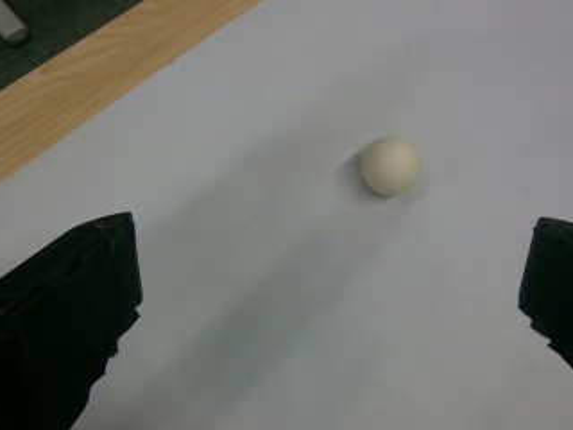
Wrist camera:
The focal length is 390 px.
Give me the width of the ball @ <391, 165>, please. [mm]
around 41 mm
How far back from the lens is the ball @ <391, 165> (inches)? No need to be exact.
around 10 in
